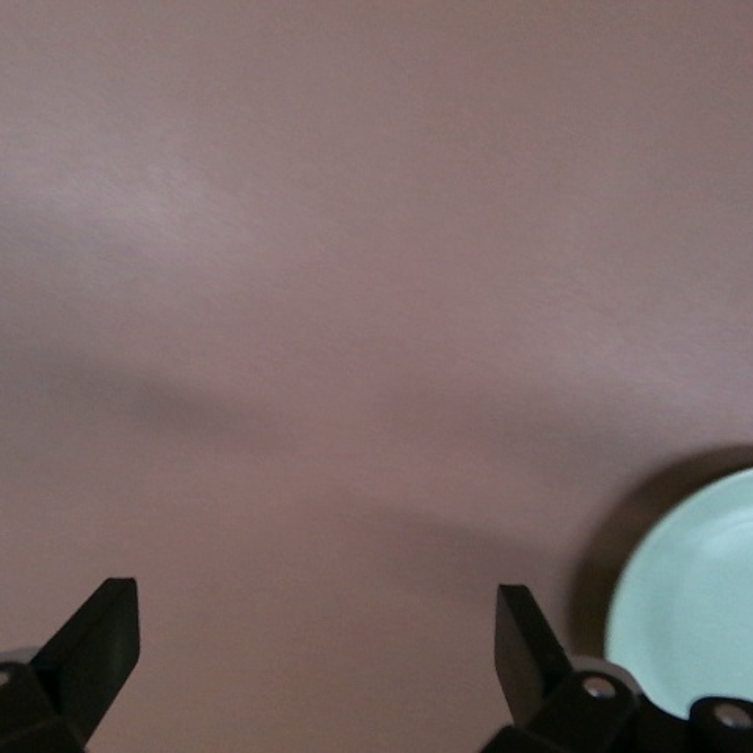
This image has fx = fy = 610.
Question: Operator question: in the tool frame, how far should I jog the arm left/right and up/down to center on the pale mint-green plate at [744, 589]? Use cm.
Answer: 22.7 right, then 6.8 down

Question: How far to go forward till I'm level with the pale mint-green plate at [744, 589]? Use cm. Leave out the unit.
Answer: 16.7

